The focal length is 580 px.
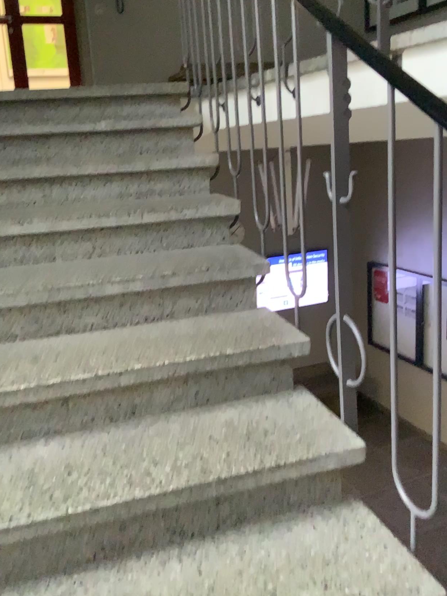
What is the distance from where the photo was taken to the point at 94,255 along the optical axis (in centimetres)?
188

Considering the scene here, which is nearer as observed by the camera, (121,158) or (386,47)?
(386,47)

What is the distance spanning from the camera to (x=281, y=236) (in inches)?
68.7

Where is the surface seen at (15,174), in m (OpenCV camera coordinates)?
(-0.78, -0.46, 2.12)

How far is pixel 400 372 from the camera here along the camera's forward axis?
1138mm

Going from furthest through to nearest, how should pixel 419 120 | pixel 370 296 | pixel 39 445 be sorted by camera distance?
1. pixel 39 445
2. pixel 370 296
3. pixel 419 120

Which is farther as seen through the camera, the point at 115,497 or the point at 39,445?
the point at 39,445

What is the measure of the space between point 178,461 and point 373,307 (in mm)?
558

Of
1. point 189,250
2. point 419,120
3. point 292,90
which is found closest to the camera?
point 419,120

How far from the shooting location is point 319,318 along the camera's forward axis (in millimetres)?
1583

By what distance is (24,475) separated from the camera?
127 cm

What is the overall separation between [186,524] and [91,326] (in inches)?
26.3

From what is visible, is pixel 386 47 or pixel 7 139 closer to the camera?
pixel 386 47

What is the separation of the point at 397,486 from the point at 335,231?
0.58 metres

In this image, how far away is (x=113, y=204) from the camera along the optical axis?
6.76 feet

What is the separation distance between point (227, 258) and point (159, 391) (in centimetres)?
49

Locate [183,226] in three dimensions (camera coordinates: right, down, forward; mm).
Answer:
(-146, -263, 2096)

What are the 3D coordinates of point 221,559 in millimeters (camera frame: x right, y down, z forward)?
(-4, 548, 1231)

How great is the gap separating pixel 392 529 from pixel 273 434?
0.33 meters

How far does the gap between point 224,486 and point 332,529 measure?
26 cm

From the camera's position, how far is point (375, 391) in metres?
1.41

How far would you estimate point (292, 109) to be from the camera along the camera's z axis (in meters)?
2.48

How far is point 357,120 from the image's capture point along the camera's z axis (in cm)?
128
